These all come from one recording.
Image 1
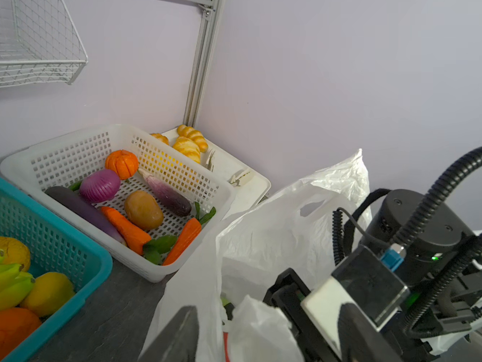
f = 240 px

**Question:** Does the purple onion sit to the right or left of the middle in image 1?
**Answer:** left

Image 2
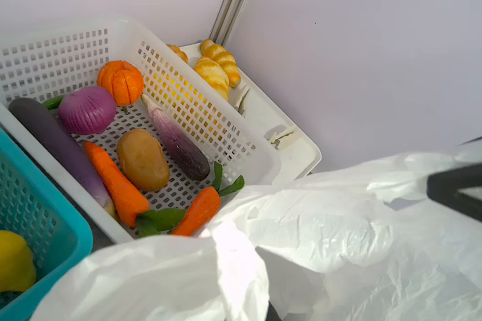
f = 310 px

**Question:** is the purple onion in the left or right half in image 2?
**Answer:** left

